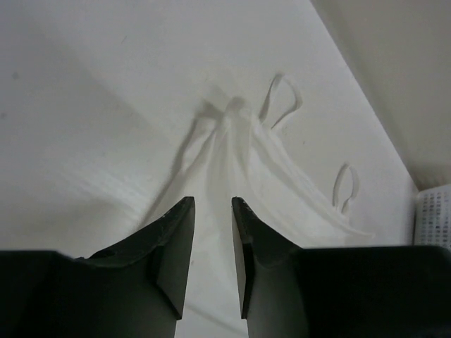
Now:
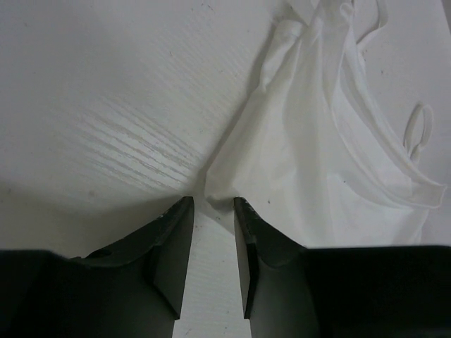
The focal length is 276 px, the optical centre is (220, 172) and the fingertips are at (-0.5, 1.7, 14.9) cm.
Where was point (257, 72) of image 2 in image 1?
[180, 158]
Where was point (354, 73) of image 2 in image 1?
[268, 151]
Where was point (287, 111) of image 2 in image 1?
[207, 187]
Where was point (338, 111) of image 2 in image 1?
[258, 180]
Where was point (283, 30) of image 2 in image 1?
[201, 125]
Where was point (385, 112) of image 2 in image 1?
[309, 174]
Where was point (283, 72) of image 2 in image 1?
[201, 158]
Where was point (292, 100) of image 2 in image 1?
[211, 178]
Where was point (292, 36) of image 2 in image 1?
[208, 130]
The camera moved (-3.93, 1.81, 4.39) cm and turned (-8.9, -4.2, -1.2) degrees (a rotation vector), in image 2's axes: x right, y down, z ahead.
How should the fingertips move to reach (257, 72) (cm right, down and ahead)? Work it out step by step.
Same point in image 1: (180, 158)
Lens distortion: small
Corrected for the turn = (180, 158) rotated by (8.9, 4.2, 1.2) degrees = (201, 114)
Shift in x = 201 - 257 = -56 px
Pixels from centre = 201 - 220 = -19 px
Depth = (focal length * move right - pixels from centre * move ahead) / shift = (276 * (-3.93) - (-19) * 4.39) / (-56) = (-1084.68 - (-83.41)) / (-56) = -1001.27 / (-56) = 17.9 cm
Right of the camera = (x - centre x) * depth / focal length = (257 - 220) * 17.9 / 276 = 2.4 cm
Down from the camera = (y - centre y) * depth / focal length = (72 - 172) * 17.9 / 276 = -6.5 cm
From the fingertips = (right, down, depth) - fingertips = (2.4, -6.5, 17.9) - (-0.5, 1.7, 14.9) = (2.9, -8.2, 3.0) cm
Would the fingertips close on that exact spot? no
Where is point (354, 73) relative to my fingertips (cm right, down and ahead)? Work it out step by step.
Same point in image 1: (268, 151)
Lens distortion: small
Corrected for the turn = (268, 151) rotated by (8.9, 4.2, 1.2) degrees = (292, 108)
Shift in x = 292 - 354 = -62 px
Pixels from centre = 292 - 220 = 72 px
Depth = (focal length * move right - pixels from centre * move ahead) / shift = (276 * (-3.93) - 72 * 4.39) / (-62) = (-1084.68 - 316.08) / (-62) = -1400.76 / (-62) = 22.6 cm
Right of the camera ≈ 11.1 cm
Down from the camera ≈ -8.2 cm
From the fingertips = (right, down, depth) - fingertips = (11.1, -8.2, 22.6) - (-0.5, 1.7, 14.9) = (11.6, -9.9, 7.7) cm
Would the fingertips close on that exact spot? no
